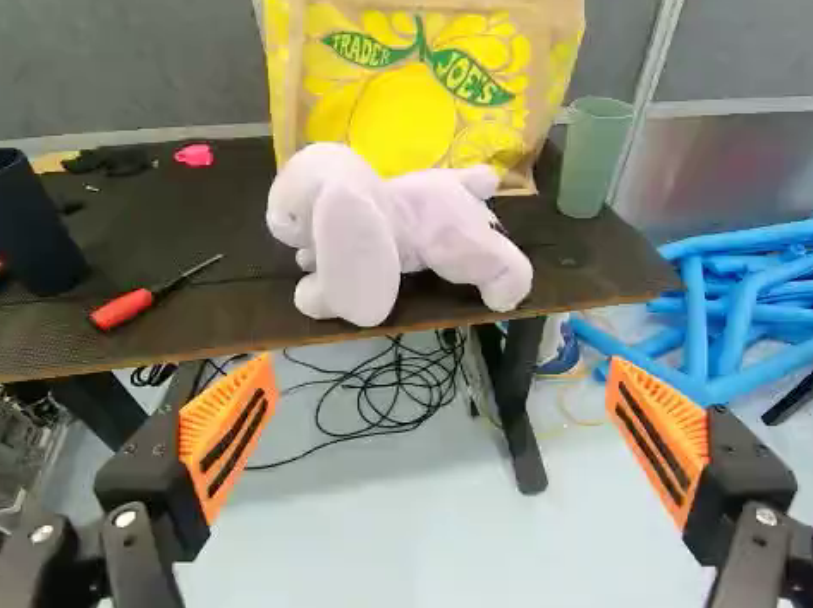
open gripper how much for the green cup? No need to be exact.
about 3 inches

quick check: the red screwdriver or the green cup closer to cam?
the red screwdriver

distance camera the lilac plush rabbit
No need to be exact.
about 17 inches

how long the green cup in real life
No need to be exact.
about 7 inches

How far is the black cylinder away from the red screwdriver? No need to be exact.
about 6 inches

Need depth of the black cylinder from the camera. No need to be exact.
about 18 inches

